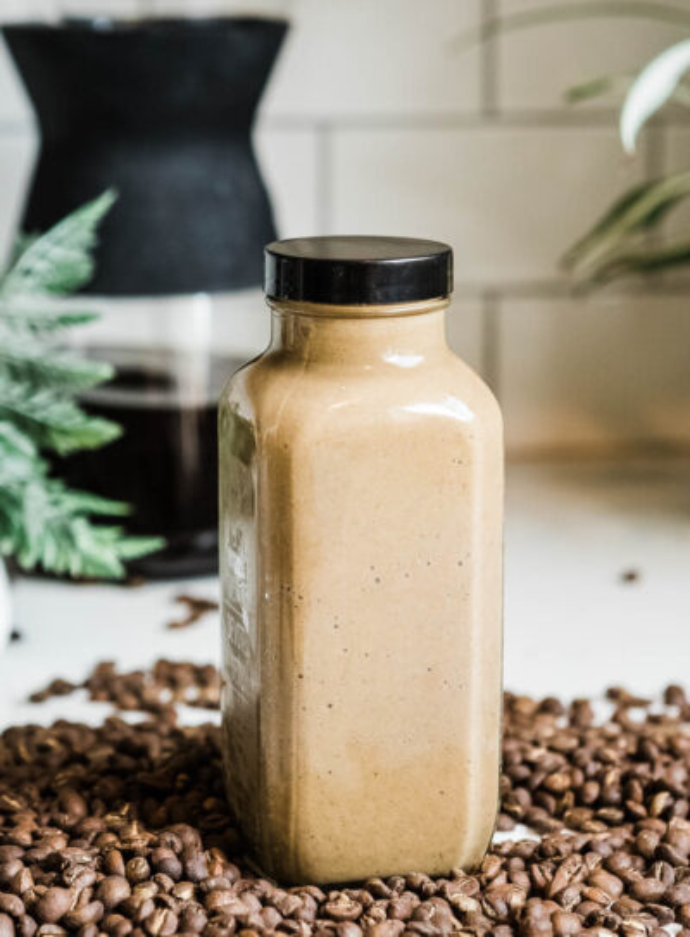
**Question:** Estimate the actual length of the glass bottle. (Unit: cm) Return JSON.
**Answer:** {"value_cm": 17.1}

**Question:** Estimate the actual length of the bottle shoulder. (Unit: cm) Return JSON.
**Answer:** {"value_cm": 7.1}

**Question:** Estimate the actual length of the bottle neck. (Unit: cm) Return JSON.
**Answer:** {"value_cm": 4.5}

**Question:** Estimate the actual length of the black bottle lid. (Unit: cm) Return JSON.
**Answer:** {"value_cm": 4.8}

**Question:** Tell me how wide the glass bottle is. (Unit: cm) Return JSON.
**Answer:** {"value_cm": 7.4}

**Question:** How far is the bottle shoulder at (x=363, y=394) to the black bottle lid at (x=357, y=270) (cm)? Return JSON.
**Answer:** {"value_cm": 3.3}

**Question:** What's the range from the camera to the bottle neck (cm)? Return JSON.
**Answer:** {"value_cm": 57.7}

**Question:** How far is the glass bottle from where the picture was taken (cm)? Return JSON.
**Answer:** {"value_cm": 58.7}

